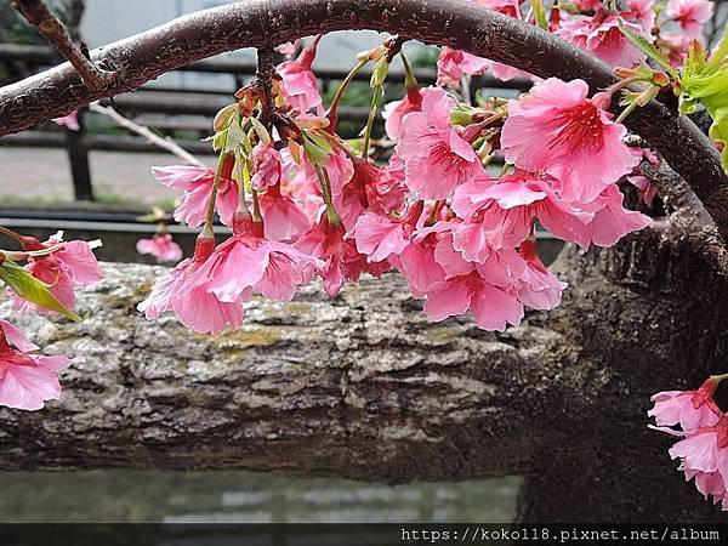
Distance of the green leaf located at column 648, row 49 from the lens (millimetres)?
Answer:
approximately 272 mm
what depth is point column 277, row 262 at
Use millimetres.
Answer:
approximately 275 mm
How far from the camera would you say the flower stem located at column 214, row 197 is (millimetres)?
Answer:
approximately 272 mm
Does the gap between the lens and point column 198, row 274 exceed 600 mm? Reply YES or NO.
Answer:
NO
